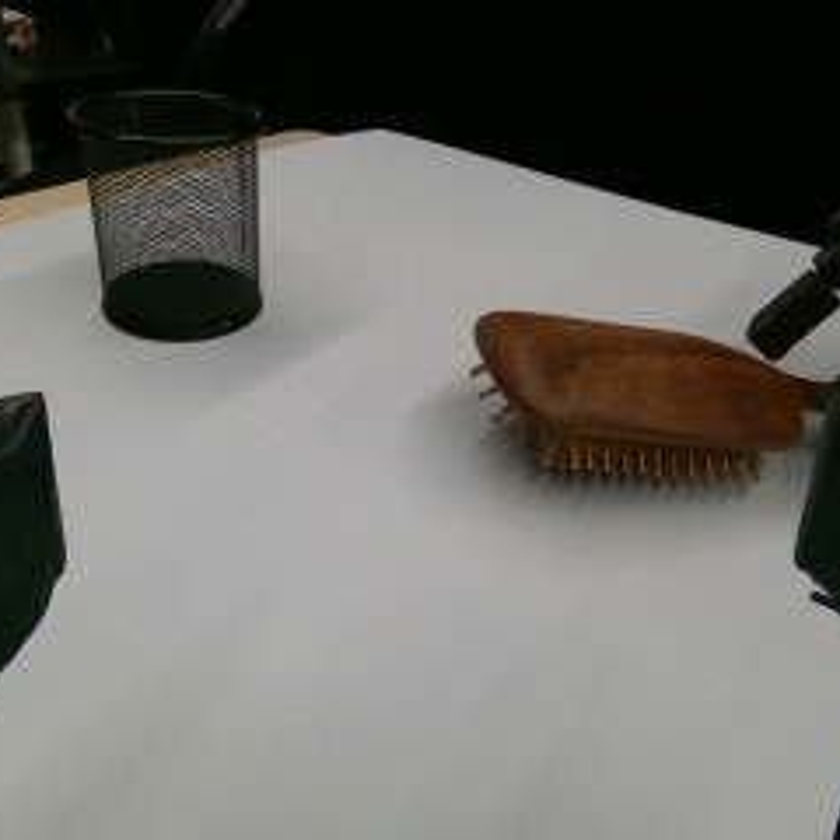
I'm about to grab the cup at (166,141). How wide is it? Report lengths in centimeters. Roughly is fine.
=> My estimate is 8 cm.
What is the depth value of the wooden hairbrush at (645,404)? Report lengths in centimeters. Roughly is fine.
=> Approximately 28 cm.
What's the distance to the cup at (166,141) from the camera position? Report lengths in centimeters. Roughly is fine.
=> Depth: 31 cm.
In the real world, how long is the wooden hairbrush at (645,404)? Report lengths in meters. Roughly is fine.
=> It measures roughly 0.12 m.
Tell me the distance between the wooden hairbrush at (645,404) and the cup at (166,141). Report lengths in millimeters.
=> It comes to 220 mm.
